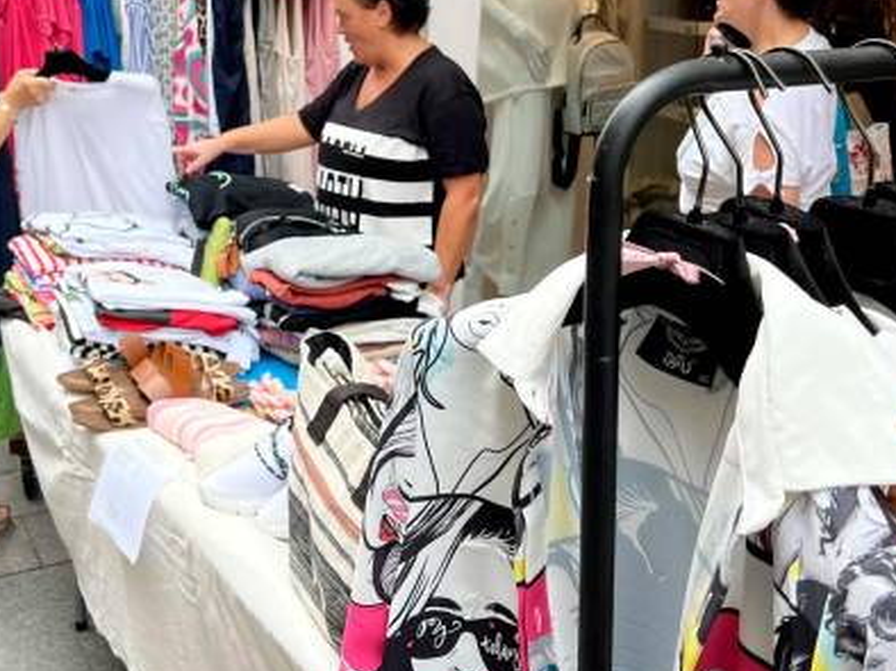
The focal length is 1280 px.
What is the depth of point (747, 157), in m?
1.107
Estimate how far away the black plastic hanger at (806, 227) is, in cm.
113.1
